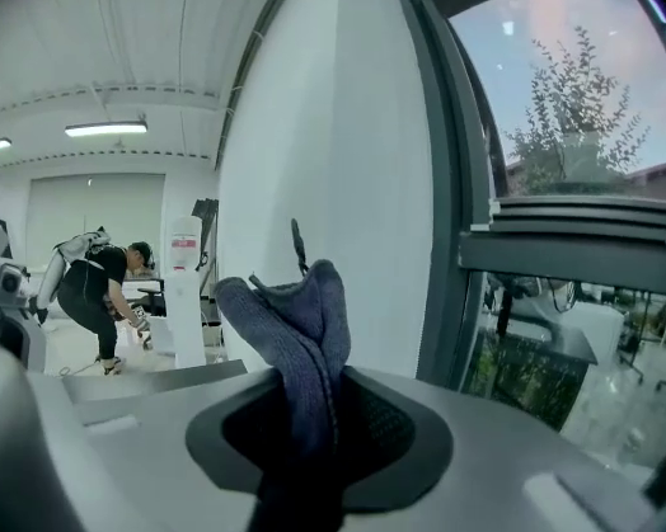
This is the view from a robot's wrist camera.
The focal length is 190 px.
distance from camera to the blue-grey cloth seen at column 299, row 334 in cm? 9.5 centimeters.
So how far away from us is point column 201, row 121 in this picture in cm? 201.4 centimeters.
In the actual world, point column 417, row 179 is how far from point column 210, row 323 in cm? 229.6 centimeters.
What's the camera's distance to point column 425, row 396 in cm? 6.4 centimeters.
Judging from the image, how far is the blue-grey cloth seen at column 299, row 334 from point column 173, row 229 in cm? 174.5 centimeters.
